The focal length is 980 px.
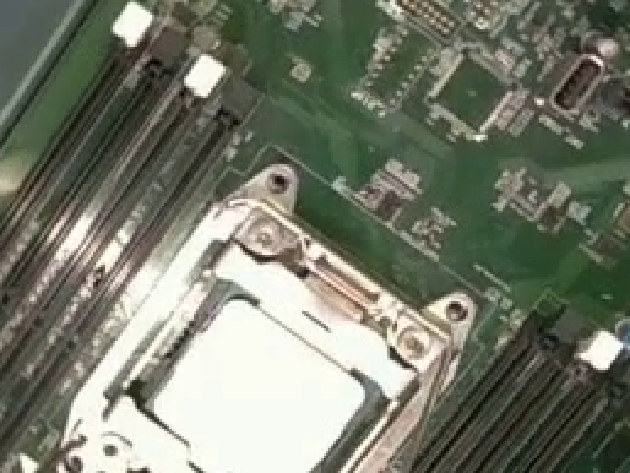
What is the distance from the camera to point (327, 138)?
0.246m

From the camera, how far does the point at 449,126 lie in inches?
9.67

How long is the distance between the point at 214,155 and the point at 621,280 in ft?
0.356

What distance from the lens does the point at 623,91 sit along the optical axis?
0.778 feet

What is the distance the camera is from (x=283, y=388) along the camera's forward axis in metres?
0.249

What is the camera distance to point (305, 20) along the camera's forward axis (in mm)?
241

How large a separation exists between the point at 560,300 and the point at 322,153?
2.83 inches

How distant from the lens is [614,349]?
9.32 inches

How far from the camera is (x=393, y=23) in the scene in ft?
0.791

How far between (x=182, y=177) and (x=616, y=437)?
127 mm

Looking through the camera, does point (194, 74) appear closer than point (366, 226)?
Yes

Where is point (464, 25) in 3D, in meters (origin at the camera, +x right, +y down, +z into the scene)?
(0.037, -0.052, 0.241)

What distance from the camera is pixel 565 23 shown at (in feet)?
0.792

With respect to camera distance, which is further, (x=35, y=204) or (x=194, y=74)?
(x=35, y=204)

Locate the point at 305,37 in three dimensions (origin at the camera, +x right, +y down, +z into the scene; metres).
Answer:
(-0.003, -0.049, 0.242)

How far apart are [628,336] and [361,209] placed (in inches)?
2.90

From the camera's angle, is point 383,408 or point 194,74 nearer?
point 194,74
